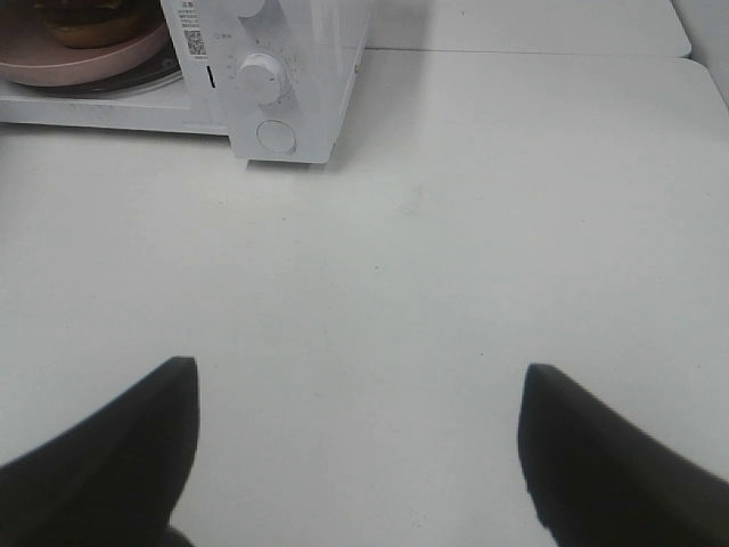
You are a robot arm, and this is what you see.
How far should the hand move laterally to line up with the round button seen at (277, 137)? Use inches. Count left as positive.

2.8

Estimate how much forward motion is left before the fingertips come level with the round button seen at (277, 137). Use inches.

16.4

Compute the lateral displacement of the microwave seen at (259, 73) from the center of the fingertips. Use inches. Count left as positive.

3.0

How far to go forward till I'm level with the microwave? Use inches.

14.7

how much up/down does the arm need to go, in the tool frame, to face the microwave straight on
Use inches. Positive means up.

1.7

